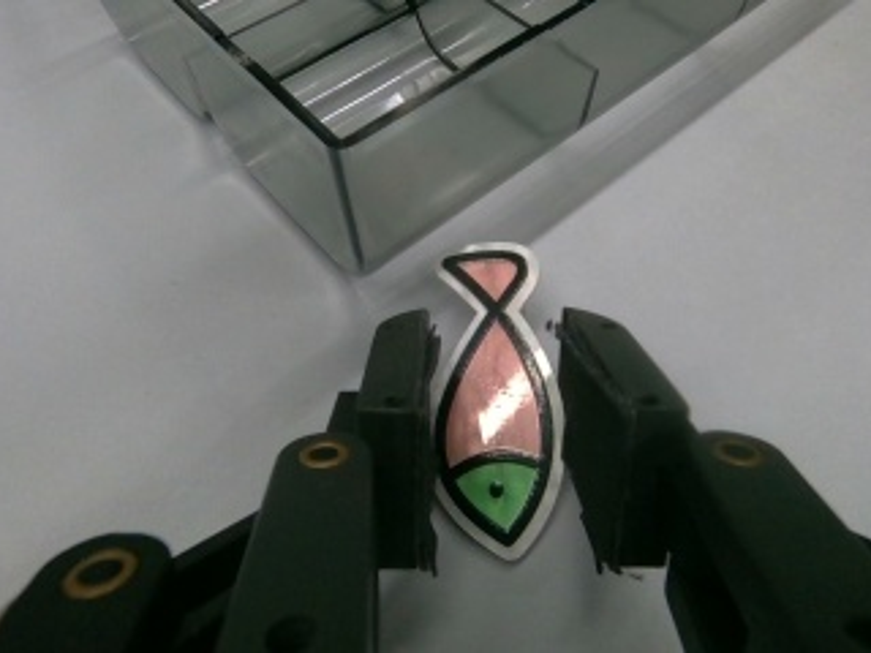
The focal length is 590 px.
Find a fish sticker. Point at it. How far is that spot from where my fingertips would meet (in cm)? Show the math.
Where the fingertips would meet: pixel (486, 366), depth ≈ 11.4 cm
Fish sticker: pixel (502, 409), depth ≈ 9.1 cm
Ahead = object depth − fingertip depth = 9.1 − 11.4 = -2.3 cm
Right of the fingertips ≈ 0.1 cm
Down from the fingertips ≈ 0.5 cm
Straight-line distance = √(ahead² + right² + down²) = √((-2.3)² + 0.1² + 0.5²) = 2.4 cm
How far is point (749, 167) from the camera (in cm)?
14.2
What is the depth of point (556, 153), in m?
0.145
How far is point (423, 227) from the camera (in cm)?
11.5
